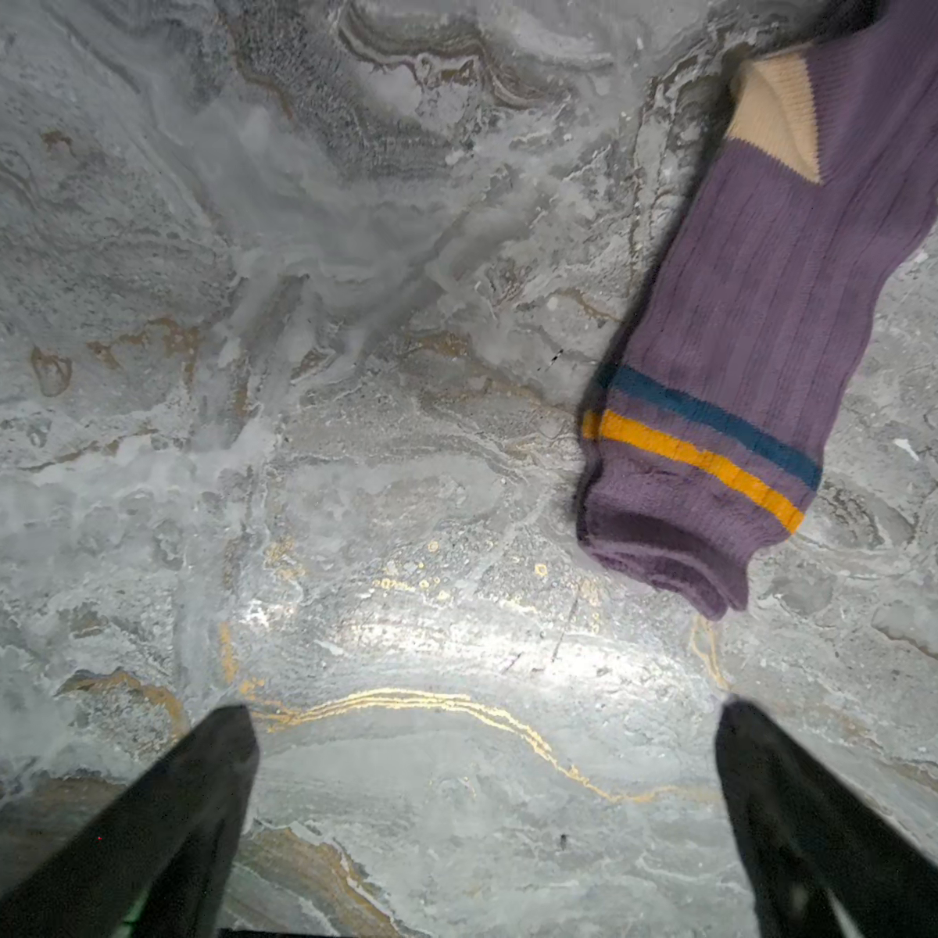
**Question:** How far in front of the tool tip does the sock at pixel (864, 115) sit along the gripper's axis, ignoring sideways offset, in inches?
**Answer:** ~7.0 inches

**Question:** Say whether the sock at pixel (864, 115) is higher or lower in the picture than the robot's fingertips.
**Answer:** higher

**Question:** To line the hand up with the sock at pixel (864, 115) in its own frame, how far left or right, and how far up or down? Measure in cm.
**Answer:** 15.1 centimeters right, 10.2 centimeters up

